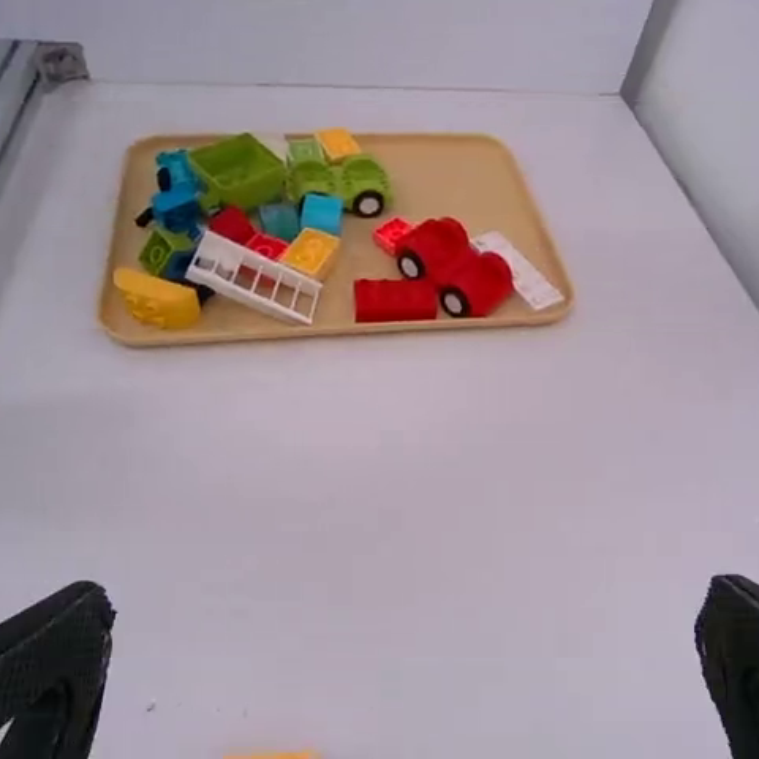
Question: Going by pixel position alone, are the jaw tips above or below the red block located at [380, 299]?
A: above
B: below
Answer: B

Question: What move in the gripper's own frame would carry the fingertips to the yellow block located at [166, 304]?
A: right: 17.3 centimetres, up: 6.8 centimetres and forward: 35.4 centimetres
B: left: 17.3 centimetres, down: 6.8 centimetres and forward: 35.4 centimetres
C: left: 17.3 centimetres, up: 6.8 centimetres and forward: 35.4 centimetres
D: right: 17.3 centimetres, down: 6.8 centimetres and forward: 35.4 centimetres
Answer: B

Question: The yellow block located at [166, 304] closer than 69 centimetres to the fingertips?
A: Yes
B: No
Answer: A

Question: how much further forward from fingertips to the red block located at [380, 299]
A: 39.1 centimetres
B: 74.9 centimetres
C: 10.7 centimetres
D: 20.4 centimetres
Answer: A

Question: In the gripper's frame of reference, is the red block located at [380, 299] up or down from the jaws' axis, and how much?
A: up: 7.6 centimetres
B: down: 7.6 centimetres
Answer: B

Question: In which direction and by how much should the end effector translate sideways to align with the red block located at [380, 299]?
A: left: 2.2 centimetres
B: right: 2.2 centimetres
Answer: A

